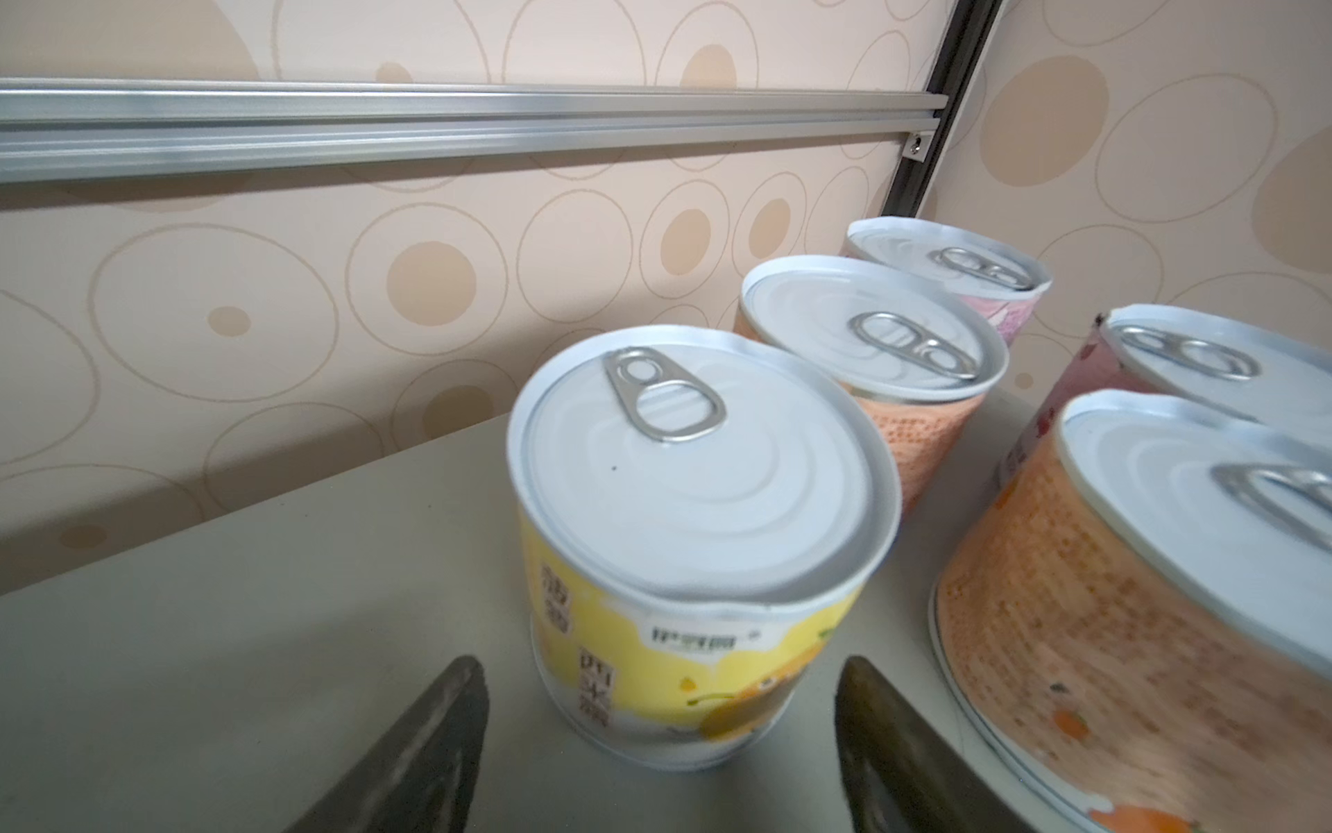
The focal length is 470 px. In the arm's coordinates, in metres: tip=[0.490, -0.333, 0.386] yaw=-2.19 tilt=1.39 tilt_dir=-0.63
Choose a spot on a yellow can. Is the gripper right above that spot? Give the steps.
Yellow can: at (692, 549)
Spot straight below the gripper: (656, 684)
Error right in the image: about 0.002 m
Error up in the image: about 0.002 m
Image right, in the arm's axes = (cos(yaw), sin(yaw)) = (cos(-2.19), sin(-2.19)) = (-0.580, -0.814)
Image up, in the arm's axes = (-sin(yaw), cos(yaw)) = (0.814, -0.580)
Move = error right * image right + error up * image up = 0.002 * (-0.580, -0.814) + 0.002 * (0.814, -0.580) = (0.000, -0.003) m
Goal = tip + move = (0.490, -0.333) + (0.000, -0.003) = (0.490, -0.336) m
Length of the move = sqrt(0.000^2 + (-0.003)^2) = 0.003 m
Lined up (within 0.02 m)? 0.003 < 0.02, so yes
